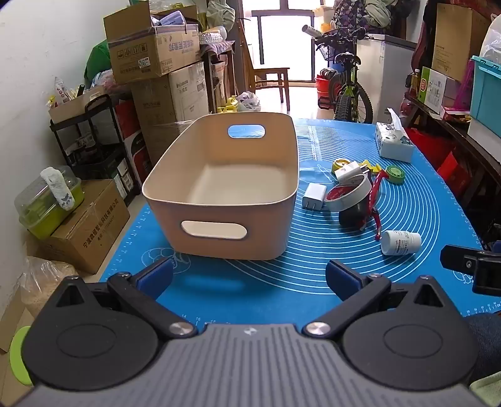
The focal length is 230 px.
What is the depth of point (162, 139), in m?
1.14
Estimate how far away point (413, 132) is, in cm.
103.7
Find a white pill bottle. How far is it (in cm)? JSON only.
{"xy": [401, 242], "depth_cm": 28.6}
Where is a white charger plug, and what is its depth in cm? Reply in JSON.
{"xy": [314, 195], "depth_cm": 39.6}
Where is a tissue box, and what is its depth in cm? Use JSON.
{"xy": [392, 142], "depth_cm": 49.3}
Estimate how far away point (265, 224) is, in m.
0.26
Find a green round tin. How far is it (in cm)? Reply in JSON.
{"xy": [395, 173], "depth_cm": 44.1}
